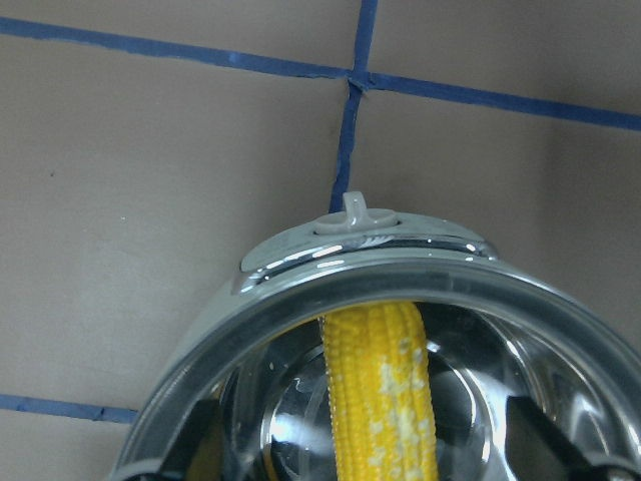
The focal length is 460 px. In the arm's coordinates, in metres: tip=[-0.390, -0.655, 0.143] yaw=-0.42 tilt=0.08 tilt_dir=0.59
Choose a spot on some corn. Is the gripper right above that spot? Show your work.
Corn: pixel (384, 431)
Spot straight below the gripper: (345, 359)
Error right in the picture ≈ 0.017 m
Error up in the picture ≈ -0.034 m
Picture right, in the arm's axes = (cos(yaw), sin(yaw)) = (cos(-0.42), sin(-0.42)) = (0.913, -0.408)
Picture up, in the arm's axes = (-sin(yaw), cos(yaw)) = (0.408, 0.913)
Move = error right · picture right + error up · picture up = 0.017 · (0.913, -0.408) + (-0.034) · (0.408, 0.913) = (0.002, -0.038) m
Target = tip + move = (-0.390, -0.655) + (0.002, -0.038) = (-0.388, -0.693) m
Distance to move = √(0.002² + (-0.038)²) = 0.038 m
Lined up (within 0.02 m)? 0.038 ≥ 0.02, so no
